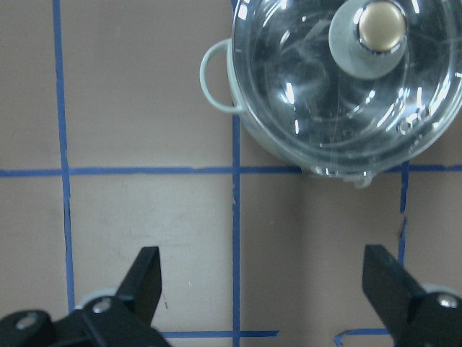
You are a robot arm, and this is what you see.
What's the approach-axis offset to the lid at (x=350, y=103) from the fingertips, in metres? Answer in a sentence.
The forward distance from the fingertips along the tool axis to the lid at (x=350, y=103) is 0.271 m.
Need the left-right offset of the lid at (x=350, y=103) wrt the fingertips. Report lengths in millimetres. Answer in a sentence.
To be in line with the lid at (x=350, y=103), the fingertips should slide 119 mm right.
